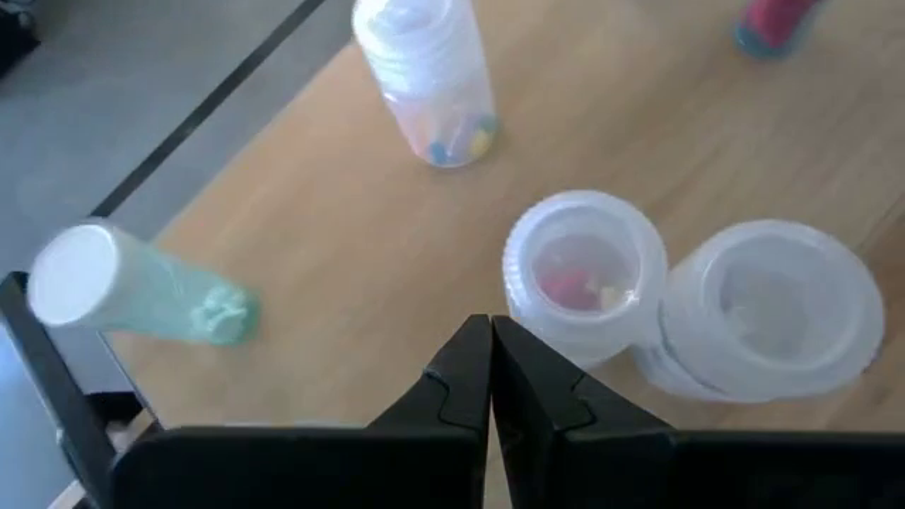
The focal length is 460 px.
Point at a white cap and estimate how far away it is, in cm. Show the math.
Location: (75, 275)
Endpoints: (35, 315), (112, 238)
Apparent size = √((112 - 35)² + (315 - 238)²) = 109 px
Physical size ≈ 2.6 cm
Depth = focal length × physical size / apparent size = 460 × 2.6 / 109 = 11.0 cm
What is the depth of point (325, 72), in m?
0.194
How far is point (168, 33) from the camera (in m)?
1.760
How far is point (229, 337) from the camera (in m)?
0.160
